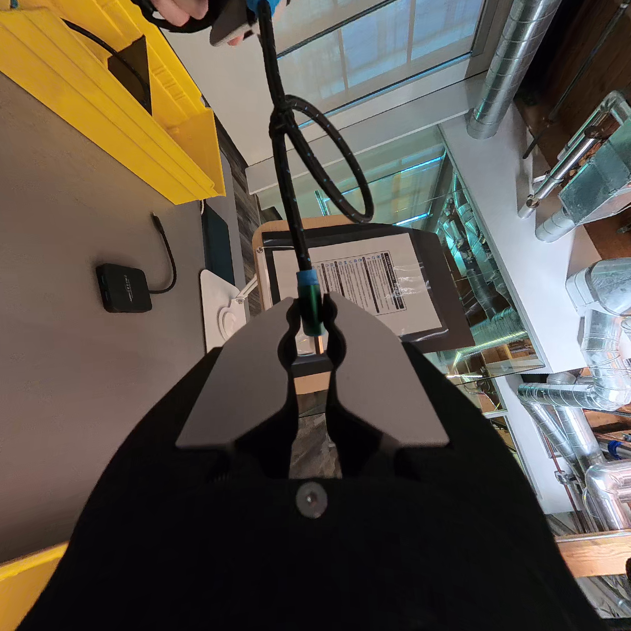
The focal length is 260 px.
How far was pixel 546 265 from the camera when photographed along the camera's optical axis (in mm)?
2496

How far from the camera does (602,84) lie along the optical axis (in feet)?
7.495

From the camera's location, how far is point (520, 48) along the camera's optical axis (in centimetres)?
212.8

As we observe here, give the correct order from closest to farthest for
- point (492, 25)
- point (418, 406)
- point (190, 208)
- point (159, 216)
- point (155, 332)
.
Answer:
point (418, 406) → point (155, 332) → point (159, 216) → point (190, 208) → point (492, 25)

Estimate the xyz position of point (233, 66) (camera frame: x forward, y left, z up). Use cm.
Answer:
(243.1, 75.6, 228.3)

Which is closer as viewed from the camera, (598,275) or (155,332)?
(155,332)

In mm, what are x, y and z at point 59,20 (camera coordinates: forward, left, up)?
(245, 237, 273)

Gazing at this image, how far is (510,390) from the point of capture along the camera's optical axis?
3442 millimetres

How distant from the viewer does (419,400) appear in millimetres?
75

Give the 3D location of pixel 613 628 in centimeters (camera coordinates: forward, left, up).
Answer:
(101.0, -113.7, -119.6)

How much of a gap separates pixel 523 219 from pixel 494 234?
306mm

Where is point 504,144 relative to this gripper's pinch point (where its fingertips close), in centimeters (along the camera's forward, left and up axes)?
(270.1, -203.5, 182.9)

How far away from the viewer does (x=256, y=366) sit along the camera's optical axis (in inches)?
3.40

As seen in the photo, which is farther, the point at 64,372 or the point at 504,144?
the point at 504,144

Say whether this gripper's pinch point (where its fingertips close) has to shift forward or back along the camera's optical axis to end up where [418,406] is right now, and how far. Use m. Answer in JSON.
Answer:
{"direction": "back", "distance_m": 0.072}

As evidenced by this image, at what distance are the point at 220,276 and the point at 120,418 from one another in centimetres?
36.6

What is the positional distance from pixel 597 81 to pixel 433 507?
3.925m

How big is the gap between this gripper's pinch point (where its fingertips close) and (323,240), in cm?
41.3

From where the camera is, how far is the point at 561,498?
3.083 meters

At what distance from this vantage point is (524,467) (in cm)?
327.4

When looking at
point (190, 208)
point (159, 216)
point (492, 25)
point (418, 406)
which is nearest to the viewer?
point (418, 406)

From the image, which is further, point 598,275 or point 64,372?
point 598,275

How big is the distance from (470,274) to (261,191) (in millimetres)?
3386

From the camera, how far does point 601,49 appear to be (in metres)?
2.210

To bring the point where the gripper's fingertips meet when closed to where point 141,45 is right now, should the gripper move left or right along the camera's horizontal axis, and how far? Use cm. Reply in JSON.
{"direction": "left", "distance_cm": 26.8}

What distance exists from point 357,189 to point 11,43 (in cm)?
470.5

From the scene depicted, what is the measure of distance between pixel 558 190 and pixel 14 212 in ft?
12.284
